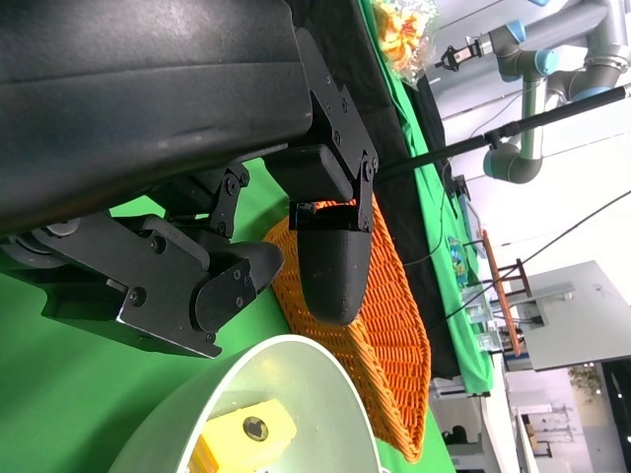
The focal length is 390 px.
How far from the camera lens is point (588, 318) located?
1.324 metres

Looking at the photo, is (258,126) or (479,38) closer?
(258,126)

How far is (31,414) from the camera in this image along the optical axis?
17.6cm

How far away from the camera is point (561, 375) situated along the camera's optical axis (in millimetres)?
5896

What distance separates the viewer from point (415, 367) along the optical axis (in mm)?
494

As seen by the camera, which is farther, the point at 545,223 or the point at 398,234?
the point at 545,223

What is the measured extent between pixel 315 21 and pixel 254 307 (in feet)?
2.088

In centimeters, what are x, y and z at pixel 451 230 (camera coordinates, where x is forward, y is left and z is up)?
(107.5, -36.1, 2.0)

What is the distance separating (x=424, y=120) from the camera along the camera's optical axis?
1.085 metres

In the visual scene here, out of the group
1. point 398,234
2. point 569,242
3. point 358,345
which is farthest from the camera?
point 569,242

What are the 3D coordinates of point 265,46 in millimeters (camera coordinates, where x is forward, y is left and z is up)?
(79, 12, 39)

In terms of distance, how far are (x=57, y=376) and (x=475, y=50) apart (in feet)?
4.678

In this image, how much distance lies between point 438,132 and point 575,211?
47.83 inches

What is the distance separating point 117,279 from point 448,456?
0.840 m

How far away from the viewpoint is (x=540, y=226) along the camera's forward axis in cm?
202.2

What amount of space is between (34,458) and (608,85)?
181.0cm

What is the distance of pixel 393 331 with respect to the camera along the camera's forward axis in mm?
510

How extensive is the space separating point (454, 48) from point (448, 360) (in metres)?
1.004

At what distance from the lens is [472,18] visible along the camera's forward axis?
1.608m

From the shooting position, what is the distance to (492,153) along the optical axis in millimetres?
1502

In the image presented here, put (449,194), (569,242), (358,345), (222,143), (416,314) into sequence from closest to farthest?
(222,143)
(358,345)
(416,314)
(449,194)
(569,242)

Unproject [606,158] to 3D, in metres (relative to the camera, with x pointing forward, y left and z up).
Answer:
(1.839, -1.378, 0.383)
